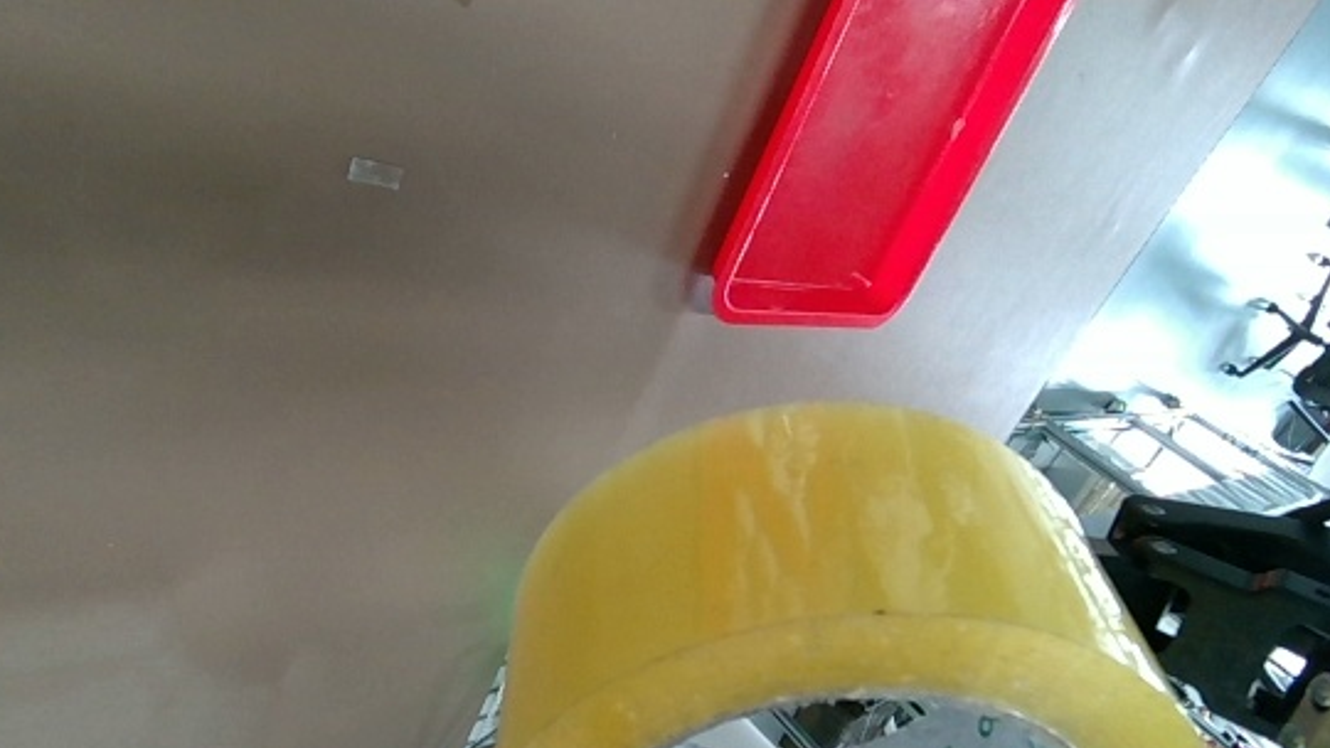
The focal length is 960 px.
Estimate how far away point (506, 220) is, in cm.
60.0
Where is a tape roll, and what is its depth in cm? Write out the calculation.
Position in the image: (789, 554)
Edge pixels: (509, 680), (1176, 710)
Span in the image = sqrt((1176 - 509)^2 + (710 - 680)^2) = 668 px
Physical span: about 9.3 cm
Depth = focal length * physical span / span in the image = 960 * 9.3 / 668 = 13.4 cm
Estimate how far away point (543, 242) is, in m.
0.630
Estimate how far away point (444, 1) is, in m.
0.490
